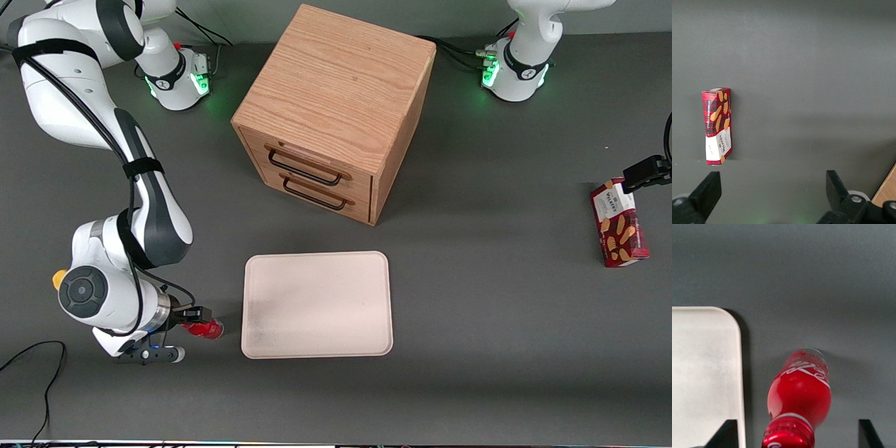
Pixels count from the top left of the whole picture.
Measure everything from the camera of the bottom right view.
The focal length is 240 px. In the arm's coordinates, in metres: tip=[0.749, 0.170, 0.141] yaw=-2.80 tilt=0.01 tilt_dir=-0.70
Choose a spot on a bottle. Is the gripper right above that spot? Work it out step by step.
Bottle: at (798, 409)
Going straight down, the gripper lands at: (795, 427)
Offset right in the image ≈ 0.003 m
Offset up in the image ≈ 0.018 m
Image right, in the arm's axes = (cos(yaw), sin(yaw)) = (cos(-2.80), sin(-2.80)) = (-0.942, -0.335)
Image up, in the arm's axes = (-sin(yaw), cos(yaw)) = (0.335, -0.942)
Move = offset right · image right + offset up · image up = 0.003 · (-0.942, -0.335) + 0.018 · (0.335, -0.942) = (0.003, -0.018) m
Goal = tip + move = (0.749, 0.170) + (0.003, -0.018) = (0.752, 0.152) m
Distance to move = √(0.003² + (-0.018)²) = 0.018 m
Lined up (within 0.02 m)? 0.018 < 0.02, so yes
